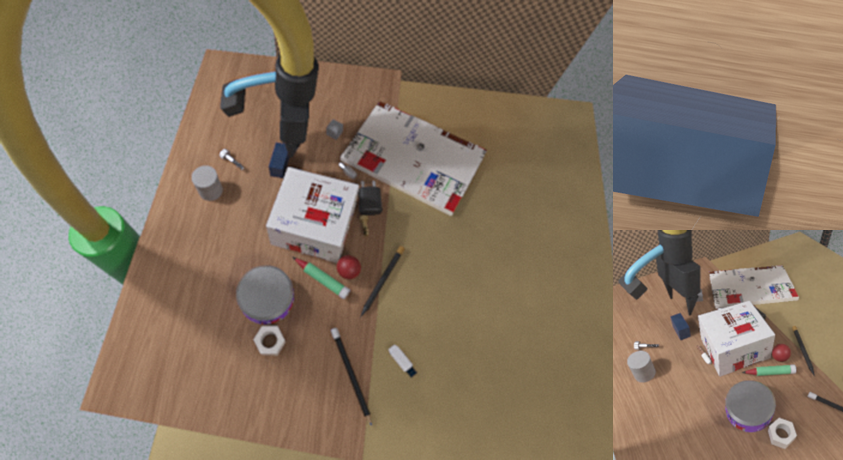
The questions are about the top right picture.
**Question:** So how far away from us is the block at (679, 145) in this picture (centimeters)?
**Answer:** Roughly 11.1 centimeters.

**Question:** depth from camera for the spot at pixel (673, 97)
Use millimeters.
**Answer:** That's 127 millimeters.

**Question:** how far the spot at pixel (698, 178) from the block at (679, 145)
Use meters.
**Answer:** Looks like 0.012 meters.

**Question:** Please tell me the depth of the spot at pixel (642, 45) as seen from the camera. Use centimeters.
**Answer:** About 13.4 centimeters.

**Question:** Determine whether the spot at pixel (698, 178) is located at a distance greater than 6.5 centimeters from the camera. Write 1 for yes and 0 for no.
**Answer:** 1

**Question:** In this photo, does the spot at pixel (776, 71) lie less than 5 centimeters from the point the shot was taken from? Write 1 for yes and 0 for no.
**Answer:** 0

